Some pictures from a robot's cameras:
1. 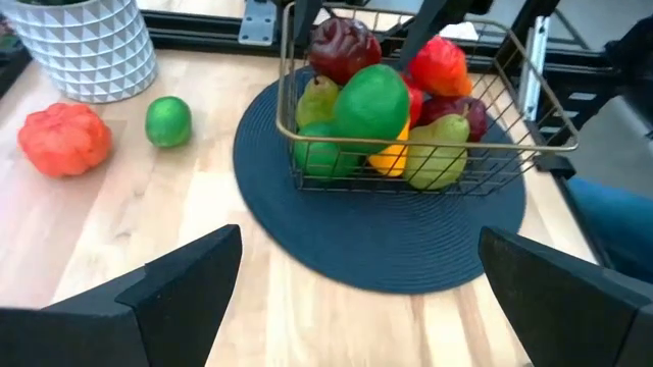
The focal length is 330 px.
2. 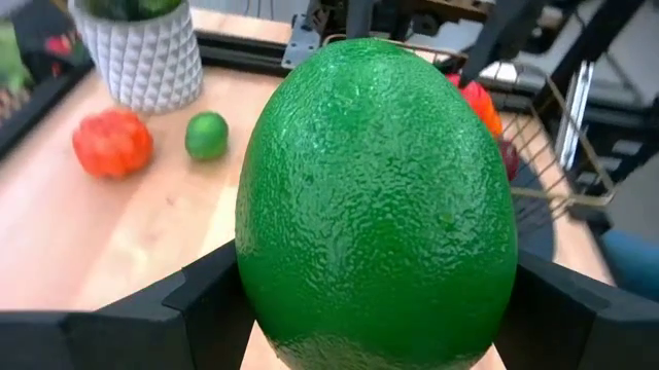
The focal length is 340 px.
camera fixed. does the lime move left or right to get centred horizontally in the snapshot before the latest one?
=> Right
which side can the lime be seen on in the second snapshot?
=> Left
